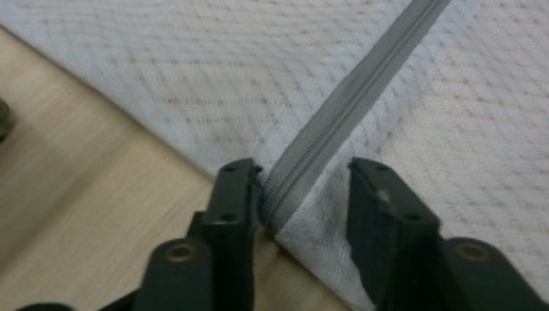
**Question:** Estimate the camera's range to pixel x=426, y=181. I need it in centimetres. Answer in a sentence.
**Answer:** Seen from the camera, pixel x=426, y=181 lies at a depth of 10.3 centimetres.

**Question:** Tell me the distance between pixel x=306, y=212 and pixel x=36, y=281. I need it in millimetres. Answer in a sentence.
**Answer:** The segment joining pixel x=306, y=212 and pixel x=36, y=281 has a length of 80 millimetres.

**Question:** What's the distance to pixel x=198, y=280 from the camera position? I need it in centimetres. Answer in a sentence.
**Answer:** In this image, the depth of pixel x=198, y=280 is roughly 6.2 centimetres.

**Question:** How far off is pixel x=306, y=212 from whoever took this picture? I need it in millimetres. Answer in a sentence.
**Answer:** The distance between the lens and pixel x=306, y=212 is 94 millimetres.

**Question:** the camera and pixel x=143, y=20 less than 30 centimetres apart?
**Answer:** yes

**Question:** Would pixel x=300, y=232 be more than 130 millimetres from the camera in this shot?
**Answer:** no

